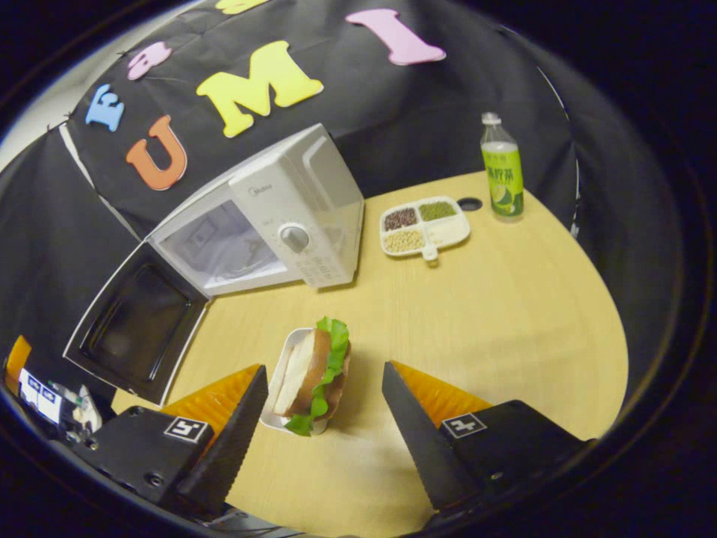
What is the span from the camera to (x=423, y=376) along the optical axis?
0.123 metres

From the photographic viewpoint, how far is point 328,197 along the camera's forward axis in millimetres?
352

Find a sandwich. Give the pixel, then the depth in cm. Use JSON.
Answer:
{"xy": [316, 366], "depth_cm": 17.7}

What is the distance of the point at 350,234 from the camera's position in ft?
1.348

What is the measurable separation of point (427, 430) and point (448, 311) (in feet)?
0.772

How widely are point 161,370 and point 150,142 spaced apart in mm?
908

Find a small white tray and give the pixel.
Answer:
[281,373]

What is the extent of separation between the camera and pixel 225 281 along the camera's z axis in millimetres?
495

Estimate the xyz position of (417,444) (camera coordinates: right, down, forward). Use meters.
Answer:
(0.032, 0.087, 0.077)

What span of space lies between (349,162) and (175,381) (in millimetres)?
791

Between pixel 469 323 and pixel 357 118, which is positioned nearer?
pixel 469 323

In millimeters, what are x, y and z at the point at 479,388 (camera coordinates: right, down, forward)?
(136, 140, 201)

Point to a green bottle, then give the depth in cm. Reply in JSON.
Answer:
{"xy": [501, 169], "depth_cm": 28.5}

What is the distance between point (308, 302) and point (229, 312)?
0.212 meters

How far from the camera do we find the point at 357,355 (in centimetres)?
29.3

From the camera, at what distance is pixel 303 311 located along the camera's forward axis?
389 millimetres

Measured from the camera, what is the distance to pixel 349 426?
0.218 meters

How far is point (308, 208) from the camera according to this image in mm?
290

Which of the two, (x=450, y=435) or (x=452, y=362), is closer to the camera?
(x=450, y=435)

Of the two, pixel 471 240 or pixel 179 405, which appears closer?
pixel 179 405

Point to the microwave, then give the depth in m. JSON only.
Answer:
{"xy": [290, 217], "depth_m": 0.297}
